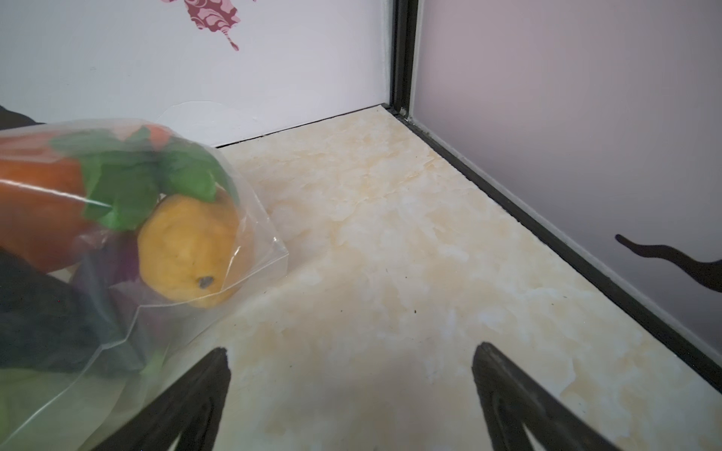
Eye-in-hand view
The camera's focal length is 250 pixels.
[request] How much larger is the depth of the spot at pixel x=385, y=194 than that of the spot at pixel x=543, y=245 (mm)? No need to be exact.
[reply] around 64 mm
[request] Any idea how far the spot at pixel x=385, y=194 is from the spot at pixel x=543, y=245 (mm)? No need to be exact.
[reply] around 154 mm
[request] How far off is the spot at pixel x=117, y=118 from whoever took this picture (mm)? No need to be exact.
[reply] around 368 mm
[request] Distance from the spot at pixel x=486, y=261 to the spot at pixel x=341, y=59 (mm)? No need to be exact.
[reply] around 382 mm
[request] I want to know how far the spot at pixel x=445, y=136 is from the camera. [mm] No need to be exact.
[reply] around 422 mm
